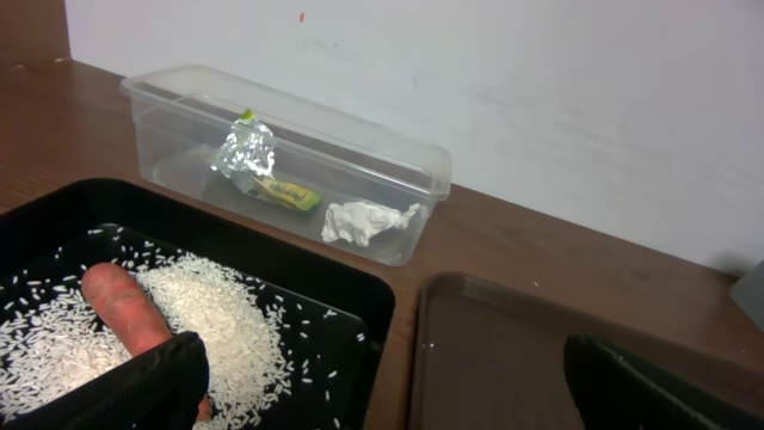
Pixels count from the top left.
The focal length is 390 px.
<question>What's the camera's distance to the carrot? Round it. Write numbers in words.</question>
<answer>Twenty-five centimetres</answer>
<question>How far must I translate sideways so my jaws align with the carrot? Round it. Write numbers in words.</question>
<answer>Seventeen centimetres to the left</answer>
